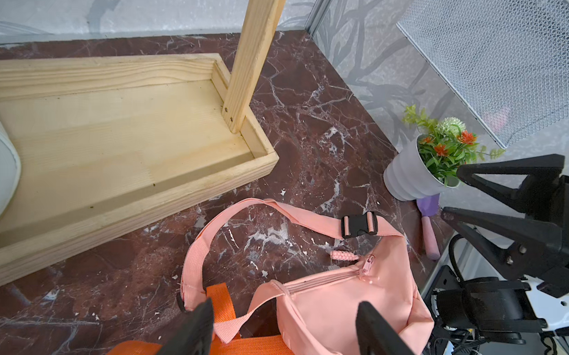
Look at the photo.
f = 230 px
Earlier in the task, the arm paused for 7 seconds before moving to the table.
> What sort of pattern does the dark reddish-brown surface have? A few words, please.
Marbled with pale veins
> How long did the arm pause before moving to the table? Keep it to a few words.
7 seconds
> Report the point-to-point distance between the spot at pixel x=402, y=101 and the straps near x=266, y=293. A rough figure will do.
66 cm
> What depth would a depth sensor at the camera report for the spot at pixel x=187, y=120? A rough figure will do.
42 cm
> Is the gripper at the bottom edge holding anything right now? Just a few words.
Nothing, its fingers look open
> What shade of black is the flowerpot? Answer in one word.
White
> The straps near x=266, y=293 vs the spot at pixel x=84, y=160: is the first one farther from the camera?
no
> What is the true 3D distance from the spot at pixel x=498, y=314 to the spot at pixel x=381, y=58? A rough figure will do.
63 cm
